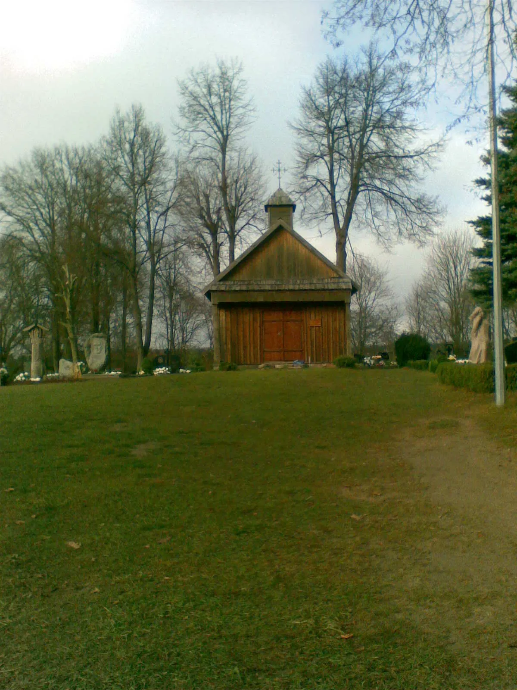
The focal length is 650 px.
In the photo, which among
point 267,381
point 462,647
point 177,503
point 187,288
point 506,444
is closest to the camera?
point 462,647

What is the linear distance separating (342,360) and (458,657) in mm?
20079

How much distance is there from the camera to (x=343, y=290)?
2669cm

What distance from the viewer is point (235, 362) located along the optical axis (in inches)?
1054

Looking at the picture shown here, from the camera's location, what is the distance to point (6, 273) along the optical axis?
136 feet

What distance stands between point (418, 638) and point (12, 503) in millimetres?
4833

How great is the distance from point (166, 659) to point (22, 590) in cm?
171

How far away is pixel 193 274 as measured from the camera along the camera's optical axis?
44625 millimetres

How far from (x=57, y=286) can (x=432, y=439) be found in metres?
34.1

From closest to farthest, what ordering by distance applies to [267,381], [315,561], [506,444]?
[315,561] < [506,444] < [267,381]

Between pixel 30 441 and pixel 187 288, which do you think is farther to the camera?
pixel 187 288

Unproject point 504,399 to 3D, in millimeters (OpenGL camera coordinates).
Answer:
(4984, -1105, -13148)

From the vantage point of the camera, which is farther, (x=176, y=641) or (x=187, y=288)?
(x=187, y=288)

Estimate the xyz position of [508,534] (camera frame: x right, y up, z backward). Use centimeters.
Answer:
(249, -189, -646)

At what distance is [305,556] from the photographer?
601 centimetres

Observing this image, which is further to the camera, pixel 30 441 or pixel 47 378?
pixel 47 378

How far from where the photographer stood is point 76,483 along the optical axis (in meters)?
8.18

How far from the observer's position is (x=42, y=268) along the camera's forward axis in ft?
137

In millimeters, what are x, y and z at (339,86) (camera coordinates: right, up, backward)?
(3977, 12694, -31922)

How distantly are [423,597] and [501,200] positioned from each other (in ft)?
36.6

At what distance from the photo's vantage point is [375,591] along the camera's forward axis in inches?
204

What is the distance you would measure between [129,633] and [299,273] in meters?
23.5

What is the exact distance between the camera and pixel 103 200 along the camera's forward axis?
1554 inches
